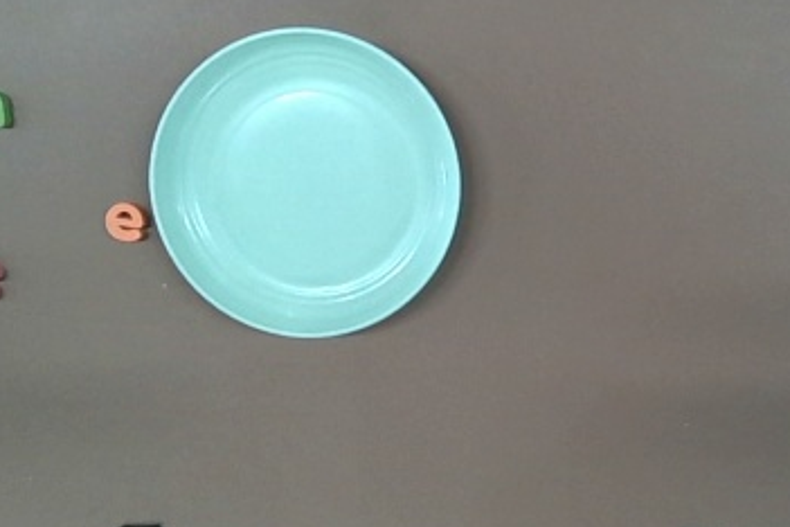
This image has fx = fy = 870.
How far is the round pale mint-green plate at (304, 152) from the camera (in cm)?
55.7
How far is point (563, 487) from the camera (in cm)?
61.6
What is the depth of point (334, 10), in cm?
56.4
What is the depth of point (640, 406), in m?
0.606
